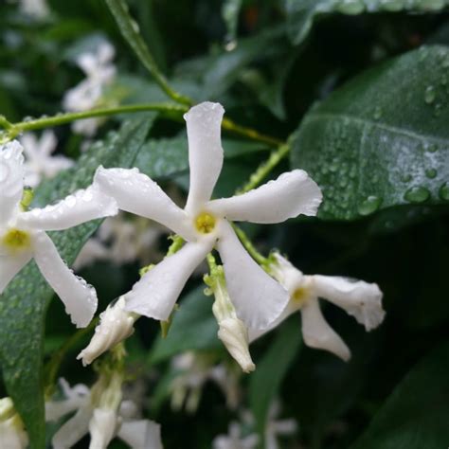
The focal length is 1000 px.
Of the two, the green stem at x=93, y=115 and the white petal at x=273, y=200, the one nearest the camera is the white petal.
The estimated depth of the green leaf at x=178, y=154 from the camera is 15 cm.
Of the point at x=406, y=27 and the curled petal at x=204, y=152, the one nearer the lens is the curled petal at x=204, y=152.
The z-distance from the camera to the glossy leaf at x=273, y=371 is 16 cm.
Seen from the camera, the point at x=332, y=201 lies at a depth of 12 cm.
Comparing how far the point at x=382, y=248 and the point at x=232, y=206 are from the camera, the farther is the point at x=382, y=248.
